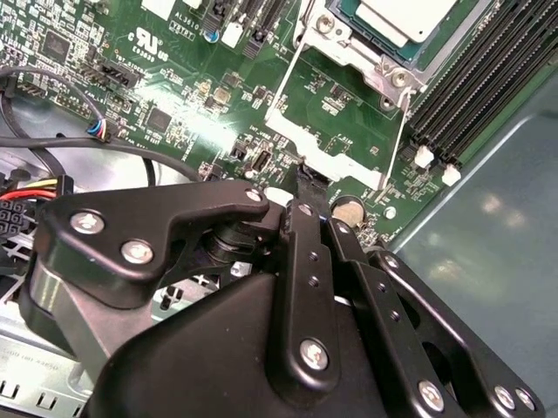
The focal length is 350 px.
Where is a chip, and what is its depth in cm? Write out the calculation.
Position in the image: (55, 45)
Opposite edges: (50, 57), (60, 36)
Span in pixels = sqrt((60 - 50)^2 + (57 - 36)^2) = 23 px
Actual span ≈ 1.2 cm
Depth = focal length * actual span / span in pixels = 350 * 1.2 / 23 = 18.3 cm
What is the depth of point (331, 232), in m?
0.125
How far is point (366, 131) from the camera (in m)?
0.192
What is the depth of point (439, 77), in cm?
17.7
